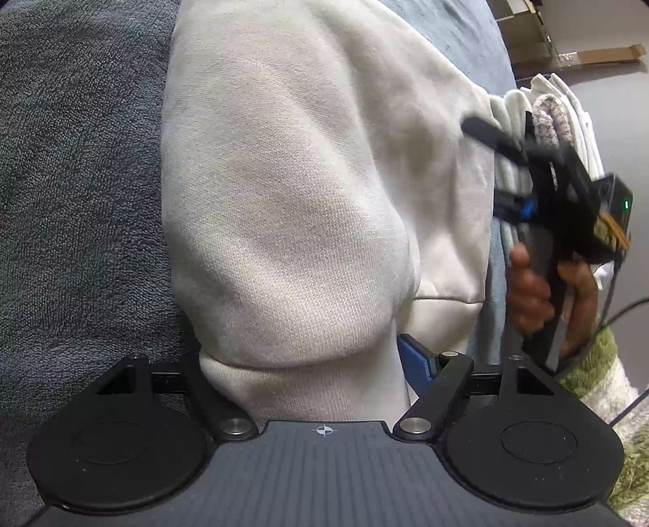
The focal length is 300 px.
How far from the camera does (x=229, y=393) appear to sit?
7.8 centimetres

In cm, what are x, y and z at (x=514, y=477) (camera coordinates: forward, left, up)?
(4.0, -3.7, -4.1)

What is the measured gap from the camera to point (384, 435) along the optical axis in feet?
0.200

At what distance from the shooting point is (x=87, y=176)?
110 mm

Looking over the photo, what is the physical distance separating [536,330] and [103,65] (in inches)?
13.31

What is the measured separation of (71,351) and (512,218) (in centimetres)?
30.2

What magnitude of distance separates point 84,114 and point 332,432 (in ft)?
0.559

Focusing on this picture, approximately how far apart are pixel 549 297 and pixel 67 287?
0.309 m

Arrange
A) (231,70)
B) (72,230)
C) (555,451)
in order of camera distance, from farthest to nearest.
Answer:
1. (72,230)
2. (231,70)
3. (555,451)

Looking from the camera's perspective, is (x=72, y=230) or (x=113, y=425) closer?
(x=113, y=425)

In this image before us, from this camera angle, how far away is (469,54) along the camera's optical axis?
27.7 cm

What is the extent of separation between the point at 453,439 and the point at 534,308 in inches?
7.53

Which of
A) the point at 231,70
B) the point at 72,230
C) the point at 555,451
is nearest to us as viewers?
the point at 555,451

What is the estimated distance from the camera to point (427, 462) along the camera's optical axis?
50mm

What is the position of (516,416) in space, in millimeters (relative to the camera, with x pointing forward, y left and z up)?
(57, -47, -37)

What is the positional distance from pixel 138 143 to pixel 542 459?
0.195m

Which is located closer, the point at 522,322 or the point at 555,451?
the point at 555,451

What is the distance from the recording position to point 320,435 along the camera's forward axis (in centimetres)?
6.1

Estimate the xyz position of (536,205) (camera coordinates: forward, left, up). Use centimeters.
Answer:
(18.4, -15.7, 4.6)

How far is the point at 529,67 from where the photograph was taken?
3.862 feet

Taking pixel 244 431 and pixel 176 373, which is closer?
pixel 244 431

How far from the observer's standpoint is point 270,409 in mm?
80

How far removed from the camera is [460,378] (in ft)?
0.282
